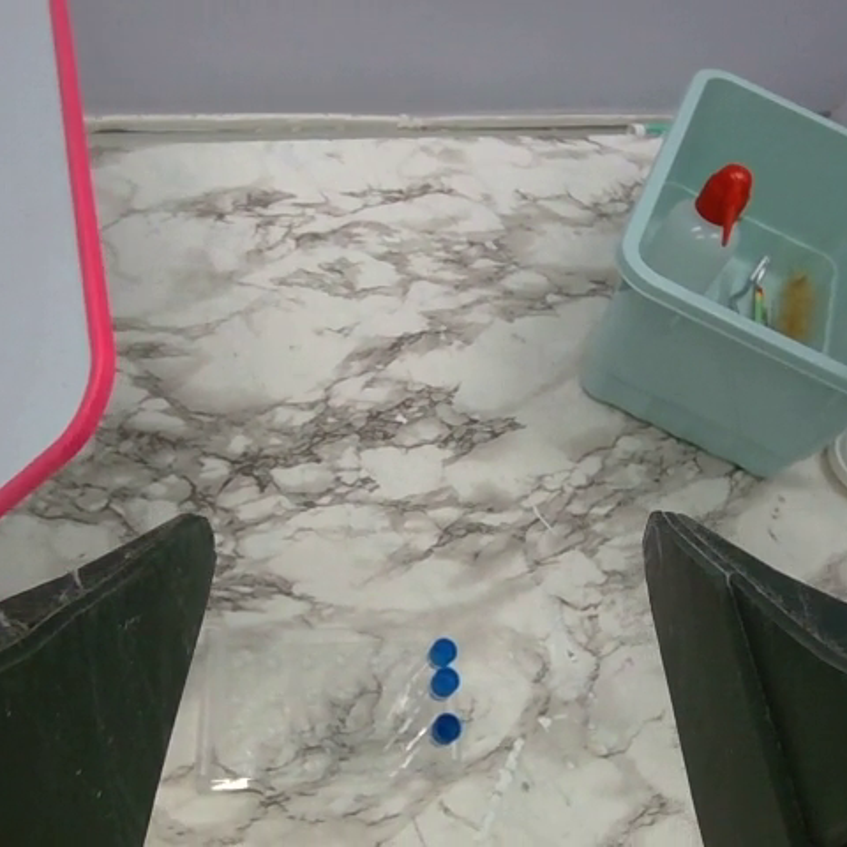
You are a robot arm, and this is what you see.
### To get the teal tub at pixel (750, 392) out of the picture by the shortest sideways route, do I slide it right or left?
right

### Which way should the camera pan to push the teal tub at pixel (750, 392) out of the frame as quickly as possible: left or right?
left

